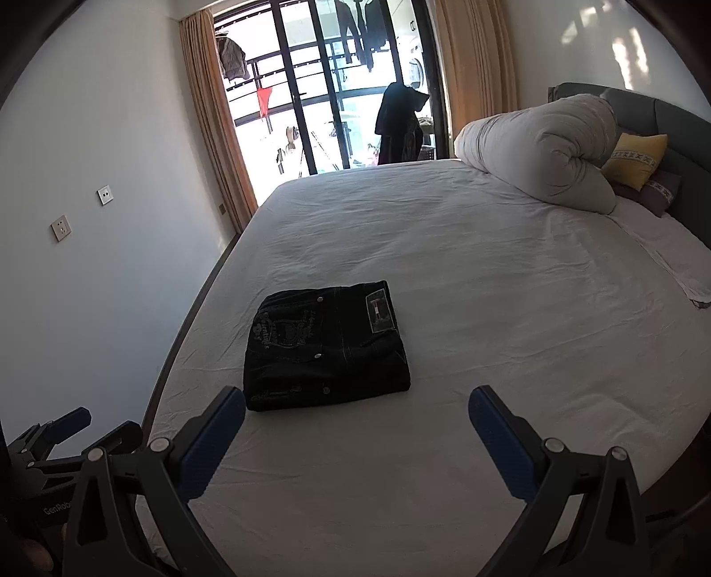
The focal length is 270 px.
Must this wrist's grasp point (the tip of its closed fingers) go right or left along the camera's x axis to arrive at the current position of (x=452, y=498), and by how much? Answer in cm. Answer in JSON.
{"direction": "right", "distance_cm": 11.1}

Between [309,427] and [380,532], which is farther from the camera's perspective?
[309,427]

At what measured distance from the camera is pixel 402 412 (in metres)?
0.348

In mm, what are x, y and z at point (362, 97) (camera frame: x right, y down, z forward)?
(79, -2314, 2397)

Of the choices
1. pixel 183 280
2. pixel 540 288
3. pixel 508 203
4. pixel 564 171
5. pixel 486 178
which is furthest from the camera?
pixel 183 280

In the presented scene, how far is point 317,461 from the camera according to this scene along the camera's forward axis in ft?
1.009

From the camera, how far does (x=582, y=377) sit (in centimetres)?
31.8

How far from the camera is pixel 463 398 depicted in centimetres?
34.6

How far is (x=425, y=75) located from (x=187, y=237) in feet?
9.691

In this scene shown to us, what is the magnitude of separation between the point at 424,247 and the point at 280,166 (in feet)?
9.188

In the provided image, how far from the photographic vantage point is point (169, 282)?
1472 millimetres

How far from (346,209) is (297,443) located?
801 mm

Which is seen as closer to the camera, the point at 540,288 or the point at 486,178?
the point at 540,288

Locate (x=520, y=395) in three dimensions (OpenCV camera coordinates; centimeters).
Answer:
(23.8, 12.9, 32.9)

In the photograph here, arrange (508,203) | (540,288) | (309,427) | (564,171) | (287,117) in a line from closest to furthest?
(309,427) < (540,288) < (564,171) < (508,203) < (287,117)

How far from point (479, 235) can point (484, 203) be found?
284mm

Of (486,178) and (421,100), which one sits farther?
(421,100)

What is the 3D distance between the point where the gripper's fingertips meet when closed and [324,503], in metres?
0.243

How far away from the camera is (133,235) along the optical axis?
109.3 centimetres

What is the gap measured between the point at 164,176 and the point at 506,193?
1.996m

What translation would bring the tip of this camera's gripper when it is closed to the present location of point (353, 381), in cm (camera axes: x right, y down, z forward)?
(-0.5, 7.3, 25.4)

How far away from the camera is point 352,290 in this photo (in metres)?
0.512

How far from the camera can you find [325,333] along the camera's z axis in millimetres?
455

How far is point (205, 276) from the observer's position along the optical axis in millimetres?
1989

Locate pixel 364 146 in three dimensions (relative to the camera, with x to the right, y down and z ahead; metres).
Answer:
(0.102, -1.841, 2.772)

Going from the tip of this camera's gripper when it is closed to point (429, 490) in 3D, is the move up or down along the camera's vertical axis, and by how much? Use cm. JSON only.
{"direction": "down", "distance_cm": 18.1}

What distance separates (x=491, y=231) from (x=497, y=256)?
145mm
